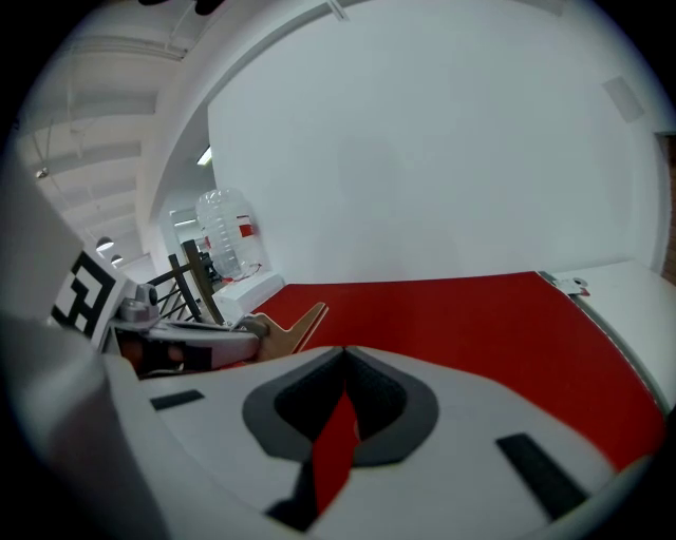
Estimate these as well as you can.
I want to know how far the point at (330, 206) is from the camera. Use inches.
24.3

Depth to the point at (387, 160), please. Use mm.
478

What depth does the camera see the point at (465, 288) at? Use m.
0.451

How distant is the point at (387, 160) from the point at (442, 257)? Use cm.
39.7

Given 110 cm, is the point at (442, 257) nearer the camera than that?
Yes

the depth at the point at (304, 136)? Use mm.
542

